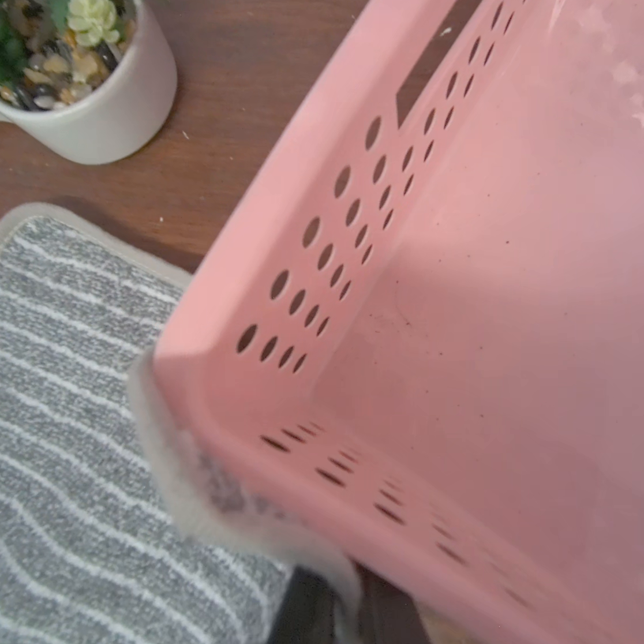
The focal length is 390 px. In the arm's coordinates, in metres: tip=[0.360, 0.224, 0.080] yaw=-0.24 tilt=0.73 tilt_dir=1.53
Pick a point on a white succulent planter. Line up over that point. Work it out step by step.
White succulent planter: at (112, 123)
Where the gripper would land: (356, 499)
Error right in the picture ≈ -0.105 m
Error up in the picture ≈ 0.147 m
Picture right, in the arm's axes = (cos(yaw), sin(yaw)) = (cos(-0.24), sin(-0.24)) = (0.971, -0.238)
Picture up, in the arm's axes = (-sin(yaw), cos(yaw)) = (0.238, 0.971)
Move = error right × picture right + error up × picture up = -0.105 × (0.971, -0.238) + 0.147 × (0.238, 0.971) = (-0.067, 0.168) m
Goal = tip + move = (0.360, 0.224) + (-0.067, 0.168) = (0.293, 0.392) m
Distance to move = √((-0.067)² + 0.168²) = 0.181 m
Lined up before the move (within 0.02 m)? 0.181 ≥ 0.02, so no
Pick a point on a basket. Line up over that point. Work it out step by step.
Basket: at (516, 339)
Where the gripper would land: (356, 499)
Error right in the picture ≈ 0.065 m
Error up in the picture ≈ 0.057 m
Picture right, in the arm's axes = (cos(yaw), sin(yaw)) = (cos(-0.24), sin(-0.24)) = (0.971, -0.238)
Picture up, in the arm's axes = (-sin(yaw), cos(yaw)) = (0.238, 0.971)
Move = error right × picture right + error up × picture up = 0.065 × (0.971, -0.238) + 0.057 × (0.238, 0.971) = (0.077, 0.040) m
Goal = tip + move = (0.360, 0.224) + (0.077, 0.040) = (0.437, 0.264) m
Distance to move = √(0.077² + 0.040²) = 0.087 m
Lined up before the move (within 0.02 m)? 0.087 ≥ 0.02, so no
